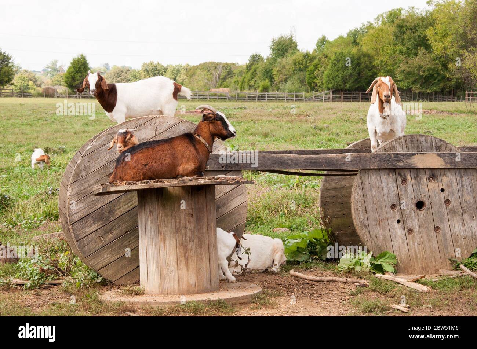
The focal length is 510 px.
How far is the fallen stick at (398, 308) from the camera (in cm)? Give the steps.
Edges: (389, 304), (408, 311)
Real span ≈ 22.0 cm
Apparent span = sqrt((408 - 389)^2 + (311 - 304)^2) = 20 px
Distance from the camera = focal length * real span / apparent span = 510 * 22.0 / 20 = 561.0 cm
